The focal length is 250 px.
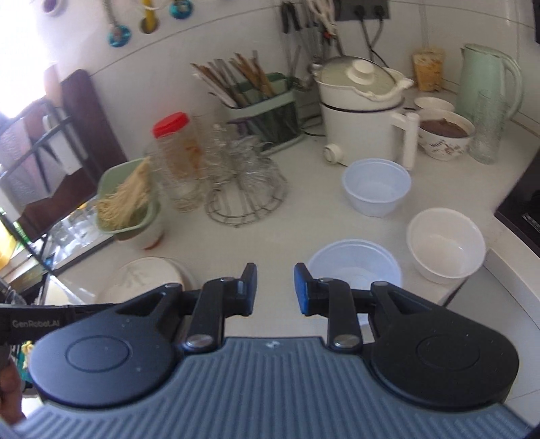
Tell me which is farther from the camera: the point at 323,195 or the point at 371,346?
the point at 323,195

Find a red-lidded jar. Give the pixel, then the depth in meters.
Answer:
(175, 155), 0.469 meters

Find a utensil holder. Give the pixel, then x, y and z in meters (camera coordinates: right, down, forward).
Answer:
(266, 111), at (-0.014, -0.217, 0.537)

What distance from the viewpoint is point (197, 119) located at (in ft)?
1.694

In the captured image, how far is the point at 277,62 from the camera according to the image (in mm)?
581

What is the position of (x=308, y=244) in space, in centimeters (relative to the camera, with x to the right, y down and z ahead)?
(5.5, 5.7, 38.1)

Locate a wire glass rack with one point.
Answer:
(243, 189)

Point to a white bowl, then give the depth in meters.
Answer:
(445,244), 0.310 meters

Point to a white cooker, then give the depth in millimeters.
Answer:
[361, 111], 394 millimeters

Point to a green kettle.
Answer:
(486,87)

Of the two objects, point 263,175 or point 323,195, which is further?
point 323,195

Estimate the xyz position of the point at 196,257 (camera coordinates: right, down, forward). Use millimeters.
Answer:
(-132, 86, 412)

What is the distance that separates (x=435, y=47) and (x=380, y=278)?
94.6 cm

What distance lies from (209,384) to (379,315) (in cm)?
6.0

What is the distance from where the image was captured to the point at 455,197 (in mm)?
374

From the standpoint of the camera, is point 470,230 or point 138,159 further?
point 138,159

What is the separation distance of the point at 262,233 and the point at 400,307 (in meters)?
0.350

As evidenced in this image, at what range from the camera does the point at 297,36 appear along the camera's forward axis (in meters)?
0.523

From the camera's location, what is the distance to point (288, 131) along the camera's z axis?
1.969 ft

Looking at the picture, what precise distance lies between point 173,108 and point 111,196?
0.891 feet

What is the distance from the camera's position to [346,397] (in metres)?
0.036

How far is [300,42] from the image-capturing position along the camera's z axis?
1.762 ft

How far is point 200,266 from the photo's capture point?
39.5 cm
